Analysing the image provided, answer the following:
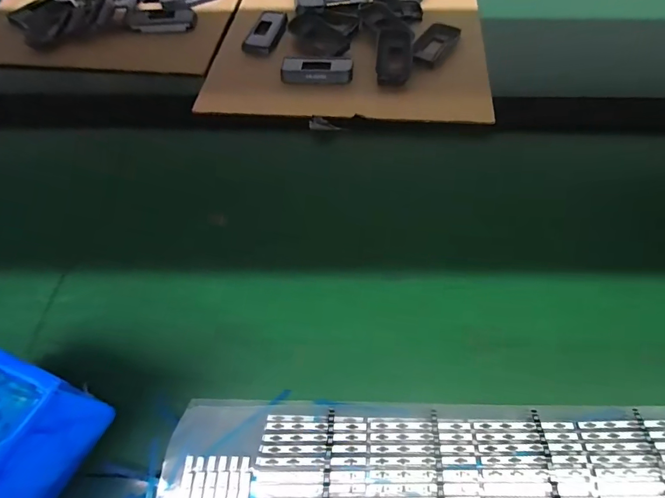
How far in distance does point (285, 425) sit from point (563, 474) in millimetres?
163

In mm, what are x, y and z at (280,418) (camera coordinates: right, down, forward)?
(-31, 106, 258)

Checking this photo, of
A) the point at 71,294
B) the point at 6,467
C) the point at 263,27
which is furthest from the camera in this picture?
the point at 263,27

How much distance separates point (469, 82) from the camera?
40.7 centimetres

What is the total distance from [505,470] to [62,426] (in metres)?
0.237

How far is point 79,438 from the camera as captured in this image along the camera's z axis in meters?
0.243

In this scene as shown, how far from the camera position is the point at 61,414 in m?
0.220

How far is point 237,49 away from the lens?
46.3cm

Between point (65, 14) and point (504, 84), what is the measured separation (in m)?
0.892

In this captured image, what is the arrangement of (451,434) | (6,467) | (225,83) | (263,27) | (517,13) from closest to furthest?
1. (6,467)
2. (451,434)
3. (225,83)
4. (263,27)
5. (517,13)

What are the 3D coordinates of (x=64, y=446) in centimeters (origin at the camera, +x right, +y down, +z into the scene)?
(-14.0, 10.5, 23.4)

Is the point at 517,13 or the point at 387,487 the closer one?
the point at 387,487

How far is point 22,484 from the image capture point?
219 mm

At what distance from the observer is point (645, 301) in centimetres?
29.3

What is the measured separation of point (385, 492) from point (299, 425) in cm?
6.3

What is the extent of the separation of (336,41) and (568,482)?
457mm

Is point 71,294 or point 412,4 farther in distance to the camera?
point 412,4

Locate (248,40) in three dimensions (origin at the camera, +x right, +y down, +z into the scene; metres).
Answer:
(-0.092, -0.237, 0.468)

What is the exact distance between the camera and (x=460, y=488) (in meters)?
0.217

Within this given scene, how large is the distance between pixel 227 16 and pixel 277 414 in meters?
0.479

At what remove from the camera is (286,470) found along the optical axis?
233 millimetres

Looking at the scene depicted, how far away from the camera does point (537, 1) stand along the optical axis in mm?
849
